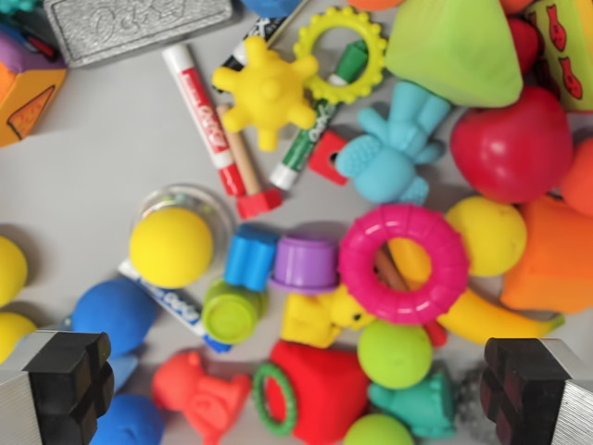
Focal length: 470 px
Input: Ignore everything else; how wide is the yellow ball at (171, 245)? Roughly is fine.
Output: Measured across, the yellow ball at (171, 245) comes to 6 cm.
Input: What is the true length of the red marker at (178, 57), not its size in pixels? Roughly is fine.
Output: Based on the photo, the length of the red marker at (178, 57) is estimated at 12 cm.
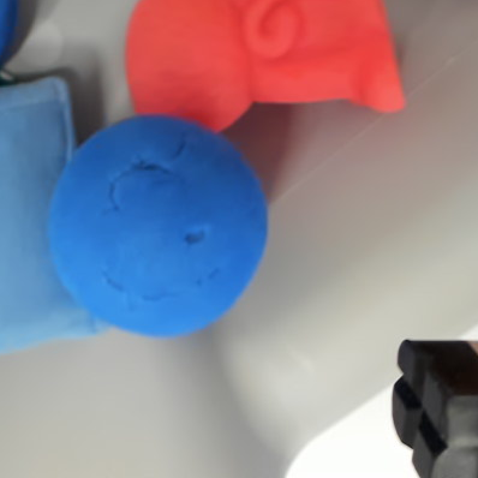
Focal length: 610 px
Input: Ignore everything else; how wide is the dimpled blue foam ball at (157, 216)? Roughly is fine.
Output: Measured across, the dimpled blue foam ball at (157, 216) comes to 6 cm.
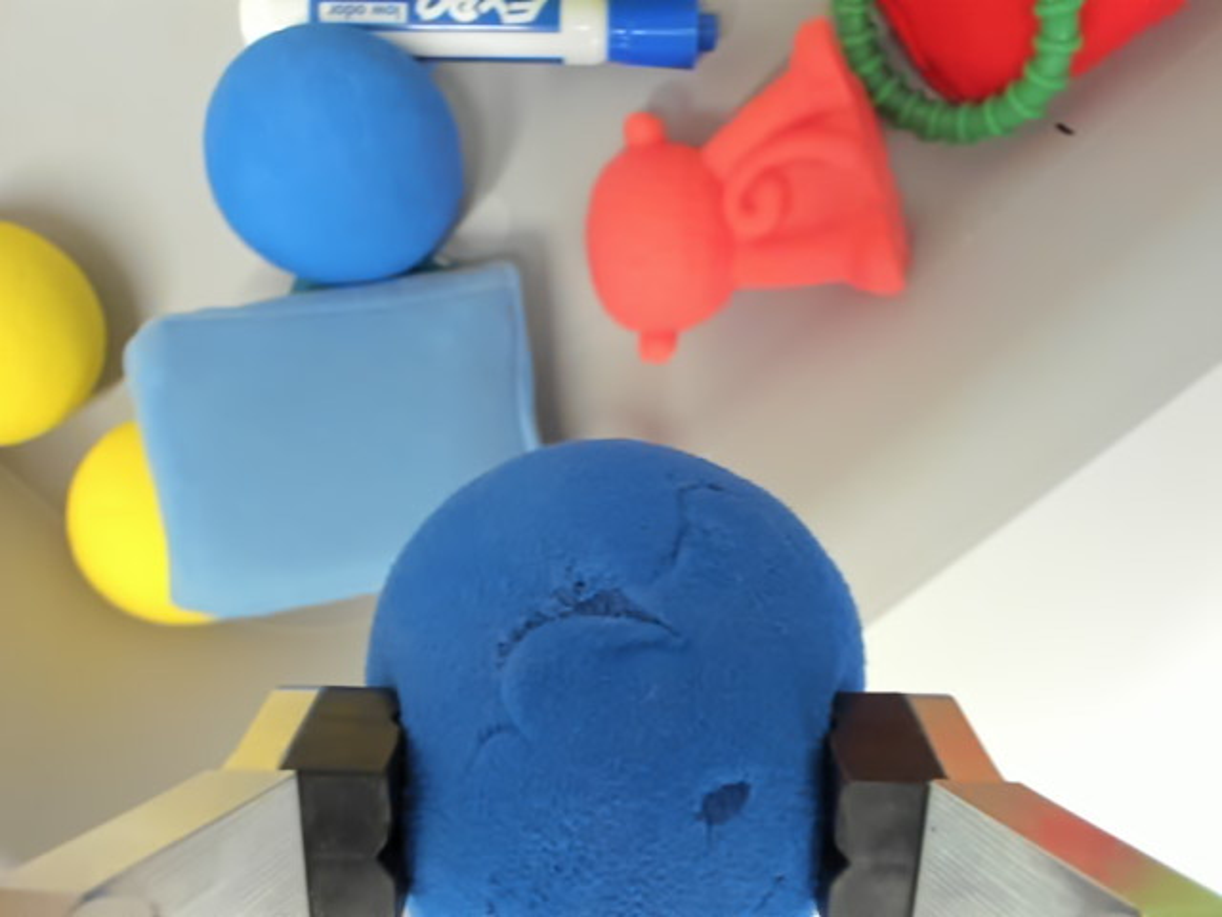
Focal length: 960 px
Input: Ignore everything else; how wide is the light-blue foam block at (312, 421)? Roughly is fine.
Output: Measured across, the light-blue foam block at (312, 421) comes to 9 cm.
